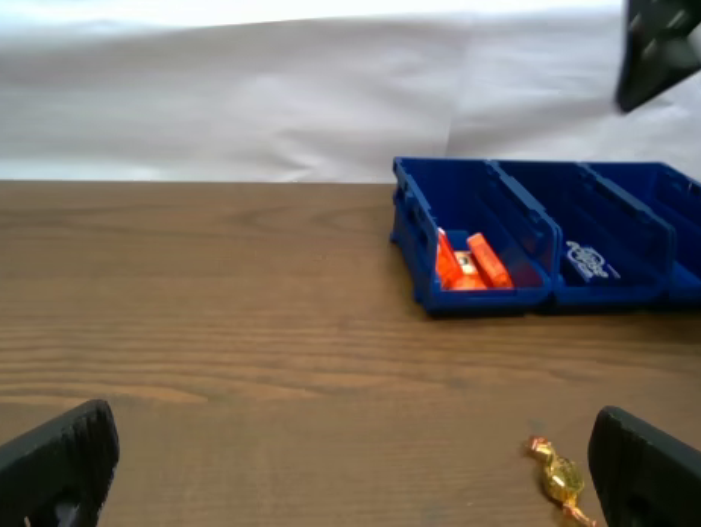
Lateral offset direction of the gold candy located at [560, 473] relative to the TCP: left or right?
The answer is right.
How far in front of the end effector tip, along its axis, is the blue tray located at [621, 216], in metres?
0.355 metres or so.
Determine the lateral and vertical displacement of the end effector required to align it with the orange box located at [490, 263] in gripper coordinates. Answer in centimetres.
Go 10.7 centimetres right and 12.1 centimetres down.
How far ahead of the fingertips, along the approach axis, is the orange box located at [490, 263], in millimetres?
311 millimetres forward.
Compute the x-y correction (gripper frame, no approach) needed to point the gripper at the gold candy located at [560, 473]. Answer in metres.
You'd move 0.114 metres right and 0.158 metres down.
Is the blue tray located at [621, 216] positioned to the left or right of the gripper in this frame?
Right, I think.
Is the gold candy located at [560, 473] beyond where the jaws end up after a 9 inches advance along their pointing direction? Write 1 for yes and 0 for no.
0
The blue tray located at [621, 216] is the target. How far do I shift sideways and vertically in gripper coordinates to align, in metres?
Go 0.228 metres right and 0.092 metres down.
